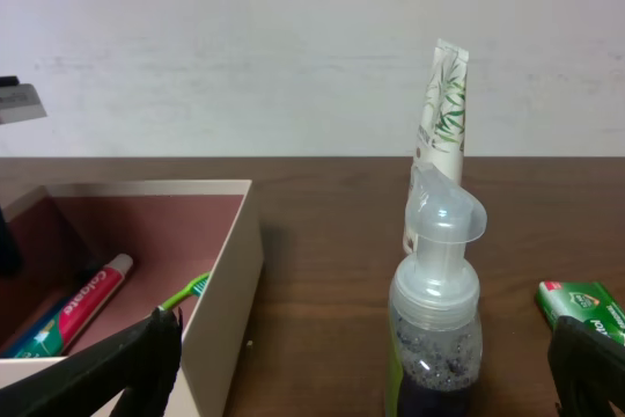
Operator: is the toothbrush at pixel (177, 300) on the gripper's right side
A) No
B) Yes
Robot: A
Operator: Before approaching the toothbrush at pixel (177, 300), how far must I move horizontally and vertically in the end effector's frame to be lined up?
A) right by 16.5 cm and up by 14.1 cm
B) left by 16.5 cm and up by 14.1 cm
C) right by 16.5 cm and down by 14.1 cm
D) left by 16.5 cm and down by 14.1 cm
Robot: D
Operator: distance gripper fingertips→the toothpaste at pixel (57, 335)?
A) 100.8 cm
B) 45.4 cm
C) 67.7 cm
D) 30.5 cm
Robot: D
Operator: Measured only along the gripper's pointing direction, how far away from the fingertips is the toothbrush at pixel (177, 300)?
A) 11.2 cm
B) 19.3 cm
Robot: B
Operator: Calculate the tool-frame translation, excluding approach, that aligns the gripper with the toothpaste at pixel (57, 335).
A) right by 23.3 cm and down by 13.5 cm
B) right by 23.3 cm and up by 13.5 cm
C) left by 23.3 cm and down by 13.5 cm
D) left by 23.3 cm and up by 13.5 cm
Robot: C
